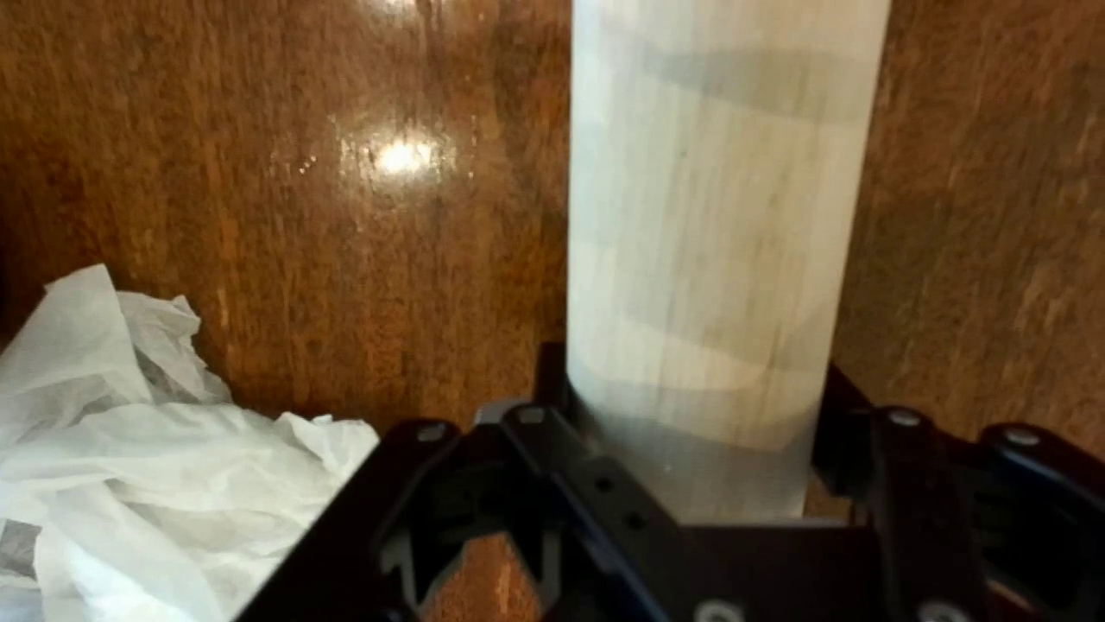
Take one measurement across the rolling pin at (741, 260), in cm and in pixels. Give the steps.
Physical size: about 5.2 cm
Edges: (569, 257), (844, 262)
Size in the image = sqrt((844 - 569)^2 + (262 - 257)^2) = 275 px
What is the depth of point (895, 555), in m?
0.079
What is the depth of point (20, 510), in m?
0.182
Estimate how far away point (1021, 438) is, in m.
0.114
